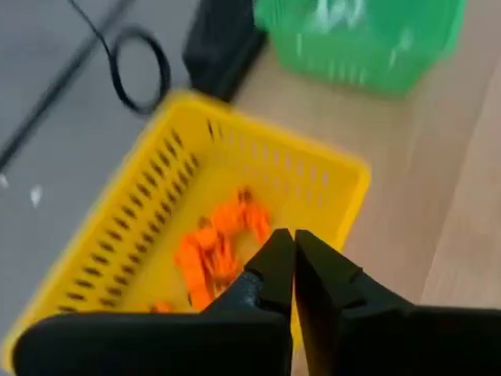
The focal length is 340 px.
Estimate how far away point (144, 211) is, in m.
0.194
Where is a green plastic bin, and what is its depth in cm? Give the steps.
Location: (374, 53)
Edge pixels: (275, 48), (453, 48)
Span in pixels = 453 - 275 = 178 px
Physical span ~ 10.4 cm
Depth = focal length * physical span / span in pixels = 340 * 10.4 / 178 = 19.9 cm
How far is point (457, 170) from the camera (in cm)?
20.4
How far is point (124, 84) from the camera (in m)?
0.264
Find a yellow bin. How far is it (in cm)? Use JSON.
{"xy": [209, 150], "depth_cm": 21.4}
